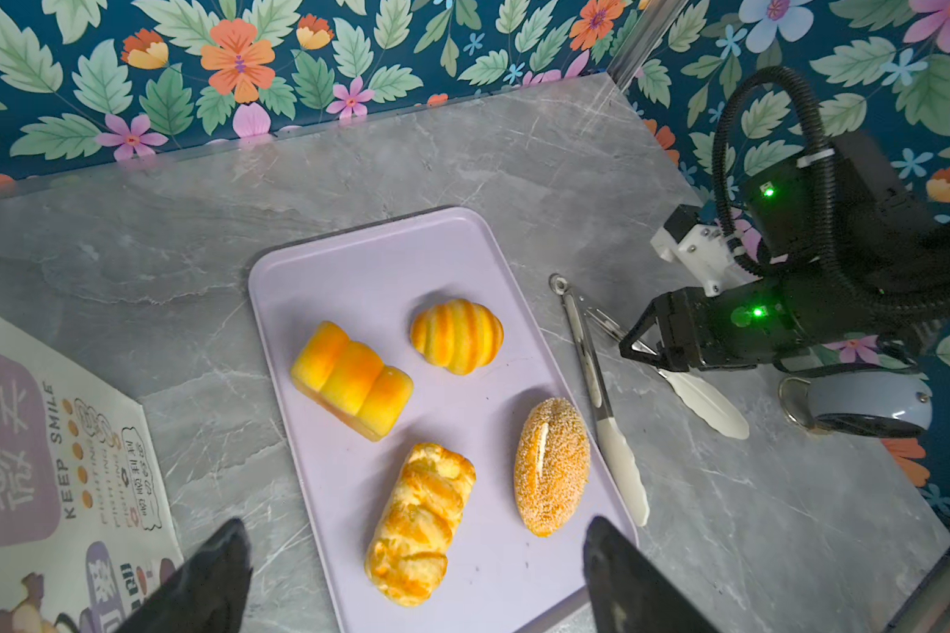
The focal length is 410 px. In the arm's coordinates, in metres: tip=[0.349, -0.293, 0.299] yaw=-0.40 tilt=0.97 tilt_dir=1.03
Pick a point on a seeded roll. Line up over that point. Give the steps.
Seeded roll: at (552, 467)
Going straight down, the gripper lands at: (354, 536)
Error right in the picture ≈ 0.160 m
Error up in the picture ≈ 0.048 m
Picture right, in the arm's axes = (cos(yaw), sin(yaw)) = (cos(-0.40), sin(-0.40)) = (0.921, -0.389)
Picture up, in the arm's axes = (-sin(yaw), cos(yaw)) = (0.389, 0.921)
Move = error right × picture right + error up × picture up = 0.160 × (0.921, -0.389) + 0.048 × (0.389, 0.921) = (0.166, -0.018) m
New position = tip + move = (0.349, -0.293) + (0.166, -0.018) = (0.515, -0.311) m
Length of the move = √(0.166² + (-0.018)²) = 0.167 m
Lined up before the move (within 0.02 m)? 0.167 ≥ 0.02, so no
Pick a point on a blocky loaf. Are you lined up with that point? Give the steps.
Blocky loaf: at (351, 381)
Going straight down, the gripper lands at: (354, 536)
Error right in the picture ≈ -0.015 m
Error up in the picture ≈ 0.098 m
Picture right, in the arm's axes = (cos(yaw), sin(yaw)) = (cos(-0.40), sin(-0.40)) = (0.921, -0.389)
Picture up, in the arm's axes = (-sin(yaw), cos(yaw)) = (0.389, 0.921)
Move = error right × picture right + error up × picture up = -0.015 × (0.921, -0.389) + 0.098 × (0.389, 0.921) = (0.024, 0.096) m
New position = tip + move = (0.349, -0.293) + (0.024, 0.096) = (0.373, -0.197) m
Length of the move = √(0.024² + 0.096²) = 0.099 m
Lined up (within 0.02 m)? 0.099 ≥ 0.02, so no
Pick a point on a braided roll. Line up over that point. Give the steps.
Braided roll: at (420, 524)
Going straight down, the gripper lands at: (354, 536)
Error right in the picture ≈ 0.046 m
Error up in the picture ≈ 0.007 m
Picture right, in the arm's axes = (cos(yaw), sin(yaw)) = (cos(-0.40), sin(-0.40)) = (0.921, -0.389)
Picture up, in the arm's axes = (-sin(yaw), cos(yaw)) = (0.389, 0.921)
Move = error right × picture right + error up × picture up = 0.046 × (0.921, -0.389) + 0.007 × (0.389, 0.921) = (0.045, -0.011) m
New position = tip + move = (0.349, -0.293) + (0.045, -0.011) = (0.394, -0.304) m
Length of the move = √(0.045² + (-0.011)²) = 0.046 m
Lined up before the move (within 0.02 m)? 0.046 ≥ 0.02, so no
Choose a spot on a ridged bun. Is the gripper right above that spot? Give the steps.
Ridged bun: at (457, 336)
Going straight down, the gripper lands at: (354, 536)
Error right in the picture ≈ 0.080 m
Error up in the picture ≈ 0.155 m
Picture right, in the arm's axes = (cos(yaw), sin(yaw)) = (cos(-0.40), sin(-0.40)) = (0.921, -0.389)
Picture up, in the arm's axes = (-sin(yaw), cos(yaw)) = (0.389, 0.921)
Move = error right × picture right + error up × picture up = 0.080 × (0.921, -0.389) + 0.155 × (0.389, 0.921) = (0.134, 0.112) m
New position = tip + move = (0.349, -0.293) + (0.134, 0.112) = (0.483, -0.181) m
Length of the move = √(0.134² + 0.112²) = 0.175 m
Lined up (within 0.02 m)? 0.175 ≥ 0.02, so no
